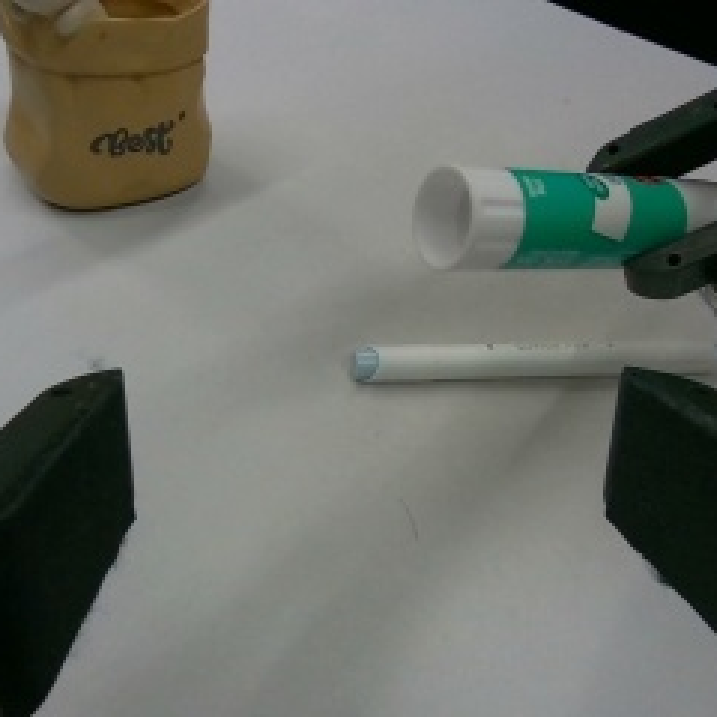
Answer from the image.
> i need the depth for the white pen
22.7 cm.
> Tell me the width of the glue stick in the real world.
2.2 cm.
> From the camera's point of view, is the glue stick or the tan cup farther away?
The tan cup.
